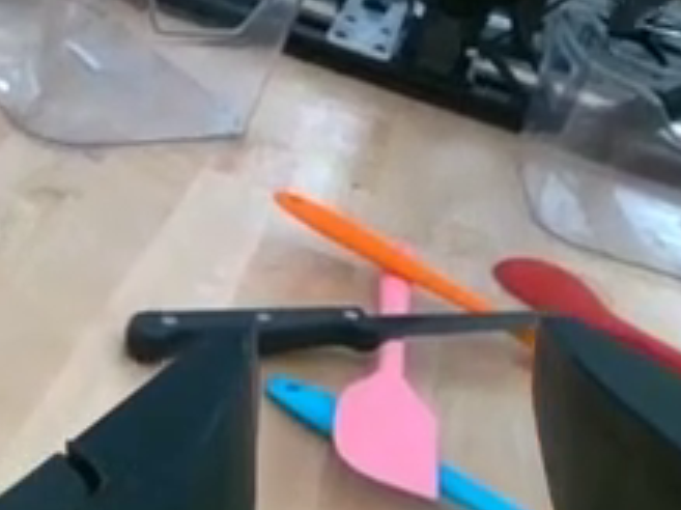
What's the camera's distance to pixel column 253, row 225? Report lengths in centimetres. Maybe 49.8 cm.
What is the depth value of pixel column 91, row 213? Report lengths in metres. I'd say 0.463 m.
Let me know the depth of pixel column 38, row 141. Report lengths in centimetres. Looks like 50.4 cm.
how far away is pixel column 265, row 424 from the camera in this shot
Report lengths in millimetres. Roughly 371 mm from the viewpoint.
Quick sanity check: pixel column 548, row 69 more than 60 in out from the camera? no
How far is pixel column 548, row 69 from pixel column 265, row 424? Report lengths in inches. 15.3 in
